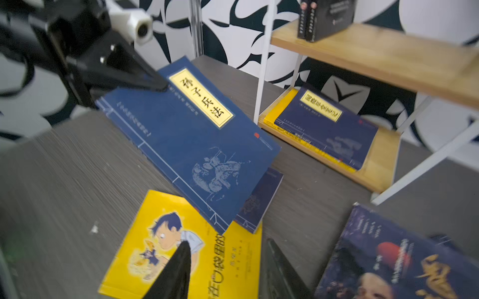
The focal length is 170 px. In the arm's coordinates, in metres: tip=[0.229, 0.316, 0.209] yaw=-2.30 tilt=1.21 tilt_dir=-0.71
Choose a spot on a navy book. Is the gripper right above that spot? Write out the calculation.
Navy book: at (193, 133)
Going straight down, the gripper lands at: (233, 287)
Error right in the image: about -0.039 m
Error up in the image: about 0.120 m
Image right, in the arm's axes = (cos(yaw), sin(yaw)) = (cos(-2.30), sin(-2.30)) = (-0.666, -0.746)
Image up, in the arm's axes = (-sin(yaw), cos(yaw)) = (0.746, -0.666)
Move = error right * image right + error up * image up = -0.039 * (-0.666, -0.746) + 0.120 * (0.746, -0.666) = (0.115, -0.051) m
New position = tip + move = (0.229, 0.316) + (0.115, -0.051) = (0.344, 0.265) m
Length of the move = sqrt(0.115^2 + (-0.051)^2) = 0.126 m
Lined up (within 0.02 m)? 0.126 >= 0.02, so no
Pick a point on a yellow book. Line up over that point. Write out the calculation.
Yellow book: at (168, 222)
Going straight down, the gripper lands at: (233, 287)
Error right in the image: about -0.105 m
Error up in the image: about 0.083 m
Image right, in the arm's axes = (cos(yaw), sin(yaw)) = (cos(-2.30), sin(-2.30)) = (-0.666, -0.746)
Image up, in the arm's axes = (-sin(yaw), cos(yaw)) = (0.746, -0.666)
Move = error right * image right + error up * image up = -0.105 * (-0.666, -0.746) + 0.083 * (0.746, -0.666) = (0.132, 0.023) m
New position = tip + move = (0.229, 0.316) + (0.132, 0.023) = (0.361, 0.339) m
Length of the move = sqrt(0.132^2 + 0.023^2) = 0.134 m
Lined up to begin with (within 0.02 m)? 0.134 >= 0.02, so no
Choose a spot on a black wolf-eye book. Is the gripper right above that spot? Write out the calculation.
Black wolf-eye book: at (331, 15)
Going straight down, the gripper lands at: (233, 287)
Error right in the image: about 0.174 m
Error up in the image: about 0.303 m
Image right, in the arm's axes = (cos(yaw), sin(yaw)) = (cos(-2.30), sin(-2.30)) = (-0.666, -0.746)
Image up, in the arm's axes = (-sin(yaw), cos(yaw)) = (0.746, -0.666)
Move = error right * image right + error up * image up = 0.174 * (-0.666, -0.746) + 0.303 * (0.746, -0.666) = (0.110, -0.332) m
New position = tip + move = (0.229, 0.316) + (0.110, -0.332) = (0.339, -0.016) m
Length of the move = sqrt(0.110^2 + (-0.332)^2) = 0.350 m
Lined up (within 0.02 m)? 0.350 >= 0.02, so no
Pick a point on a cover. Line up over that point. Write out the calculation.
Cover: at (313, 117)
Going straight down, the gripper lands at: (233, 287)
Error right in the image: about 0.193 m
Error up in the image: about 0.281 m
Image right, in the arm's axes = (cos(yaw), sin(yaw)) = (cos(-2.30), sin(-2.30)) = (-0.666, -0.746)
Image up, in the arm's axes = (-sin(yaw), cos(yaw)) = (0.746, -0.666)
Move = error right * image right + error up * image up = 0.193 * (-0.666, -0.746) + 0.281 * (0.746, -0.666) = (0.081, -0.331) m
New position = tip + move = (0.229, 0.316) + (0.081, -0.331) = (0.310, -0.015) m
Length of the move = sqrt(0.081^2 + (-0.331)^2) = 0.341 m
Lined up to begin with (within 0.02 m)? 0.341 >= 0.02, so no
